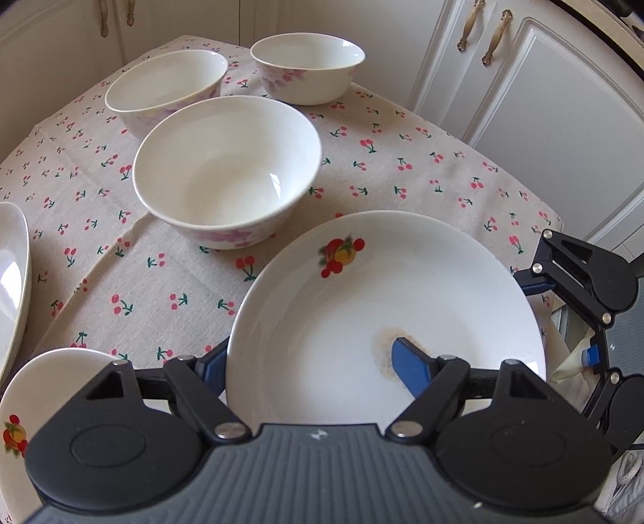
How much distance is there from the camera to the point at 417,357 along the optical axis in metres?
0.119

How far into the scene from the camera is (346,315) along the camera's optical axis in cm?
16.2

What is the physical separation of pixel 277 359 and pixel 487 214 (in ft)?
0.673

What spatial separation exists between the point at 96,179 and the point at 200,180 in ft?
0.358

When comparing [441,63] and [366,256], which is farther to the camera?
[441,63]

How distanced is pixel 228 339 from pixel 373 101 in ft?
0.907

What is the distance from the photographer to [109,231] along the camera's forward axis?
17.9 cm

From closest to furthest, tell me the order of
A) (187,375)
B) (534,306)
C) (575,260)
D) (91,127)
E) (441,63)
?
(187,375) → (575,260) → (534,306) → (91,127) → (441,63)

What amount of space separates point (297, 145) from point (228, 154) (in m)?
0.054

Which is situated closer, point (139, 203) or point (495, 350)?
point (495, 350)

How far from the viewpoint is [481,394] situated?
0.085 m

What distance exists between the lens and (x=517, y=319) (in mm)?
150

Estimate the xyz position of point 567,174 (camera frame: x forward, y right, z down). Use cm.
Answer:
(46.8, 55.3, -21.4)

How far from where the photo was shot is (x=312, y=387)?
0.142m

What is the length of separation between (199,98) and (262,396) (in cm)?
20.4

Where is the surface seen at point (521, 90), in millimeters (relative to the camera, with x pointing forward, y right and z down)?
(416, 406, -362)

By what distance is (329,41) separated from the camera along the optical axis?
251mm

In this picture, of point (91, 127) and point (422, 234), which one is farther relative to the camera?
point (91, 127)

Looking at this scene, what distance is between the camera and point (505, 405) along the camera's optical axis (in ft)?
0.196

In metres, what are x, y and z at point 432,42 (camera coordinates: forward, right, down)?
(0.460, 0.238, -0.480)

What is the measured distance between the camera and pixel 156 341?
15.2cm

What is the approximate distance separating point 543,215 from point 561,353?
14.2 cm

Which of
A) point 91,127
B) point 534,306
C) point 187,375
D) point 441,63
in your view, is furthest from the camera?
point 441,63
